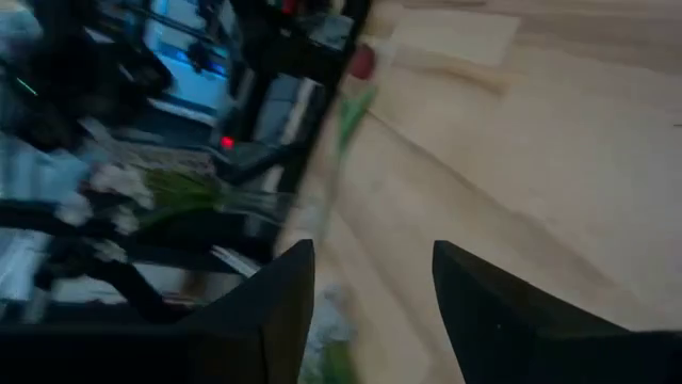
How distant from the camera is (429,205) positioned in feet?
1.089

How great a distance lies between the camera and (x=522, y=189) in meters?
0.251

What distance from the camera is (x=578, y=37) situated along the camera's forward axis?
0.238 metres

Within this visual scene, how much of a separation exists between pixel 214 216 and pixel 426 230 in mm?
435

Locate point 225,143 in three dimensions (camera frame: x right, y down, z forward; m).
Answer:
(-0.344, -0.147, 1.008)

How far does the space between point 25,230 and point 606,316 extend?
70.1 centimetres

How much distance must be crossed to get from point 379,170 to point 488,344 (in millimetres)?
350

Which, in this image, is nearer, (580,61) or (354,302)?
(580,61)

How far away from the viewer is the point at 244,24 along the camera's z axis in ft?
1.640

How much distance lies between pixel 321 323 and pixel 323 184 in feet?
0.740

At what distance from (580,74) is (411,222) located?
0.603ft

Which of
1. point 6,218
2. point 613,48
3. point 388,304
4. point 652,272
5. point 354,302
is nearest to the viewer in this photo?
point 652,272

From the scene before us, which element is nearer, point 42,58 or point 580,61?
point 580,61

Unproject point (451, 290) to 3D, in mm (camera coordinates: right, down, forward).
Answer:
(28, 25, 91)

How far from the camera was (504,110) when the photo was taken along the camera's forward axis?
0.279 m

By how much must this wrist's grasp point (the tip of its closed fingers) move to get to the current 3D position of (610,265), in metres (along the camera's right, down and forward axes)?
(0.140, 0.022, 0.086)

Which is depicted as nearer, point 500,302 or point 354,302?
point 500,302

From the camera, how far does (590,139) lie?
0.714 ft

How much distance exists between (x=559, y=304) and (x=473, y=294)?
0.058ft

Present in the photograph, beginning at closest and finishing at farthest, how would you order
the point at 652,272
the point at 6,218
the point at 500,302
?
1. the point at 500,302
2. the point at 652,272
3. the point at 6,218

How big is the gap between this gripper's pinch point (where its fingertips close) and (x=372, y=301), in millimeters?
287

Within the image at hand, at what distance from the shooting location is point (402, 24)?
0.445 m

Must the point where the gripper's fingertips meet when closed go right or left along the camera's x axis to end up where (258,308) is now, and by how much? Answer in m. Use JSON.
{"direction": "left", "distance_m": 0.026}

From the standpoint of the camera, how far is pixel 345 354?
15.23 inches

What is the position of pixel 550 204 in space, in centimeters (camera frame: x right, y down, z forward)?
(13.8, 0.7, 23.1)

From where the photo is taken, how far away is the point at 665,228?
17.7 centimetres

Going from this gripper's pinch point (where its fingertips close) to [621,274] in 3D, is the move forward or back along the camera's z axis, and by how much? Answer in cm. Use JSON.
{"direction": "forward", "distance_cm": 8.0}
